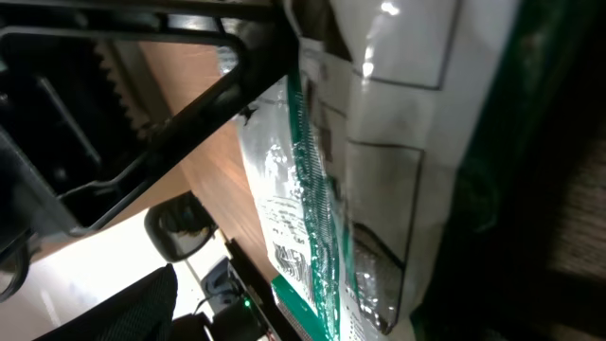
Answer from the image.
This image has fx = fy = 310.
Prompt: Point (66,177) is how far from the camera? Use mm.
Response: About 79 millimetres.

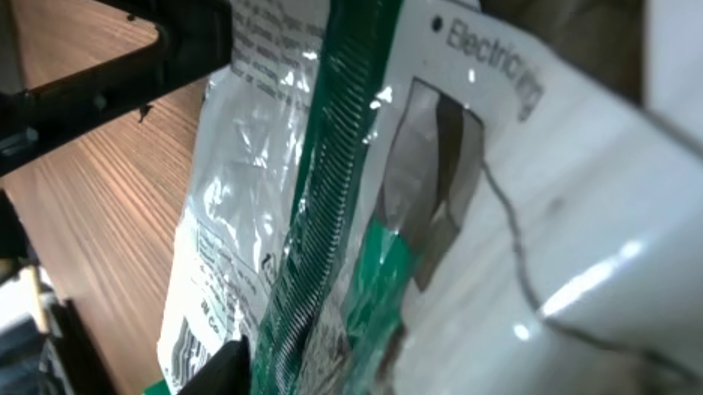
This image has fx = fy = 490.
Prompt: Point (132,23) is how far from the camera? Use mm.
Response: About 168 millimetres.

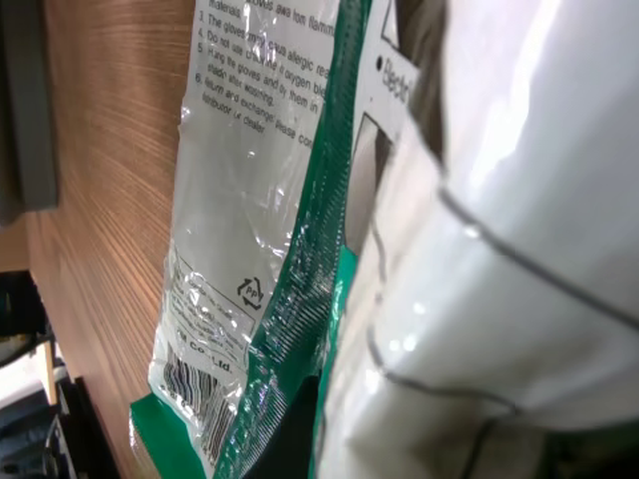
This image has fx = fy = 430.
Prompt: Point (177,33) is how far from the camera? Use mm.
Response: About 153 millimetres.

